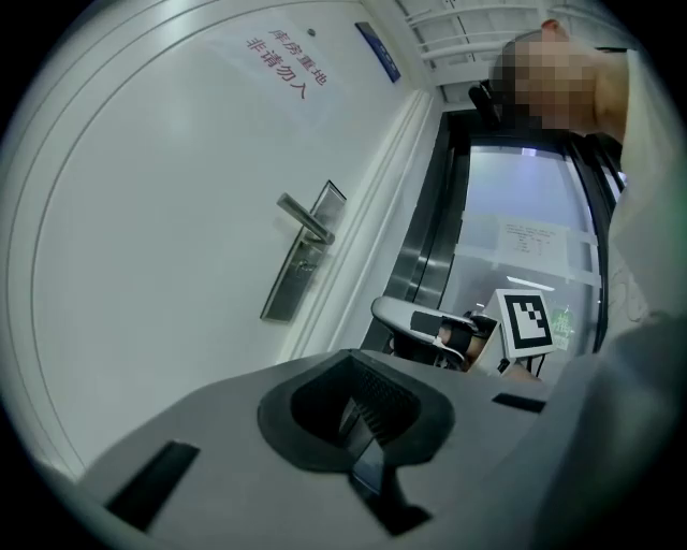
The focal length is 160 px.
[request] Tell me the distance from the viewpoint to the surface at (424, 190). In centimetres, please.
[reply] 67.0 cm
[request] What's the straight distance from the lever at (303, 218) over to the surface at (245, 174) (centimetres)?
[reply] 12.8 cm
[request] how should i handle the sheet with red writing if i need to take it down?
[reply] peel it off slowly from a corner so the sheet doesn't tear.
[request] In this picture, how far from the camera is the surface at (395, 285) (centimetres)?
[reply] 59.6 cm
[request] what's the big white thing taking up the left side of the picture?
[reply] a door
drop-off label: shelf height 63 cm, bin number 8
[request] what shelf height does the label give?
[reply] the label gives a shelf height of 63 cm.
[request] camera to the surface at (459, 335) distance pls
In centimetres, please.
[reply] 12.6 cm
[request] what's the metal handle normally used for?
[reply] opening and closing the door
